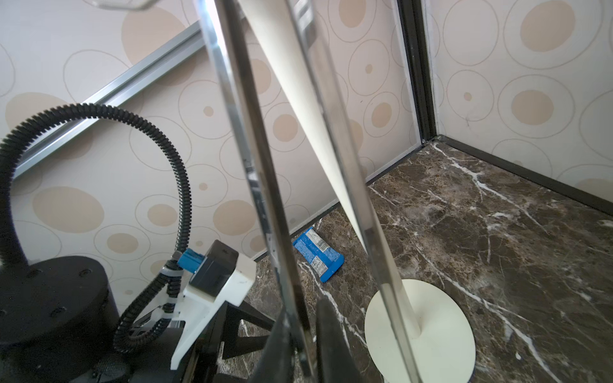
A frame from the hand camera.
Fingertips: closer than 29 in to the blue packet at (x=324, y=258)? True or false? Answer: True
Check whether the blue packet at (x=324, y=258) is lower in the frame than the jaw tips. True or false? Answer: False
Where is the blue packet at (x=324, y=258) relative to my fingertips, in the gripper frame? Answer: Right by 1.5 in, down by 9.0 in, forward by 10.8 in
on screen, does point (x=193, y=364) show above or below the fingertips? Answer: Below
